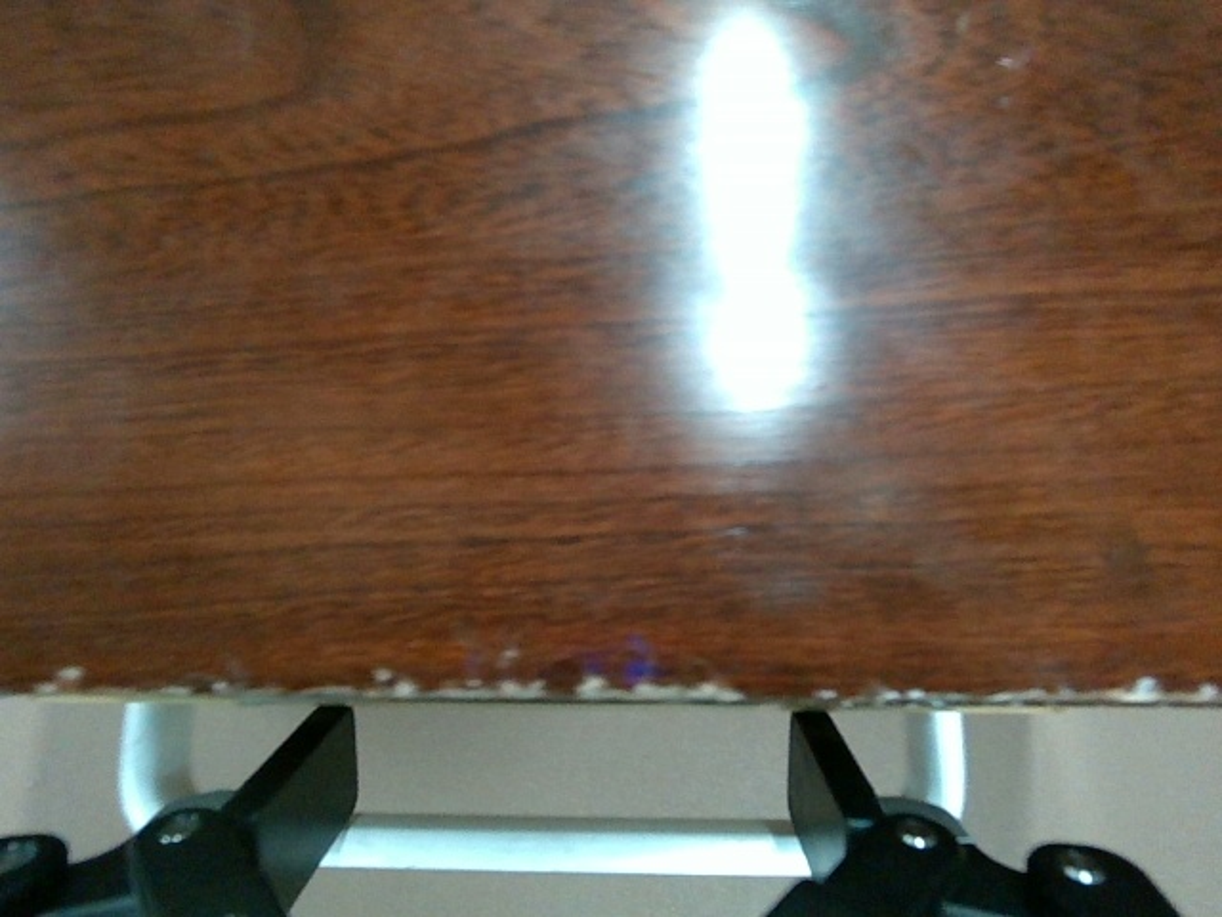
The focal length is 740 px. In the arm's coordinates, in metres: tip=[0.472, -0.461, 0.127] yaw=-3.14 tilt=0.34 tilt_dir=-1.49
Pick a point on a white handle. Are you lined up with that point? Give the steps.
White handle: pixel (573, 843)
Where the gripper would land: (603, 706)
Gap right in the picture ≈ 0.003 m
Gap up in the picture ≈ -0.016 m
Picture right, in the arm's axes = (cos(yaw), sin(yaw)) = (cos(-3.14), sin(-3.14)) = (-1.000, -0.002)
Picture up, in the arm's axes = (-sin(yaw), cos(yaw)) = (0.002, -1.000)
Move = gap right × picture right + gap up × picture up = 0.003 × (-1.000, -0.002) + (-0.016) × (0.002, -1.000) = (-0.003, 0.016) m
Goal = tip + move = (0.472, -0.461) + (-0.003, 0.016) = (0.469, -0.445) m
Distance to move = √((-0.003)² + 0.016²) = 0.016 m
Lined up (within 0.02 m)? 0.016 < 0.02, so yes
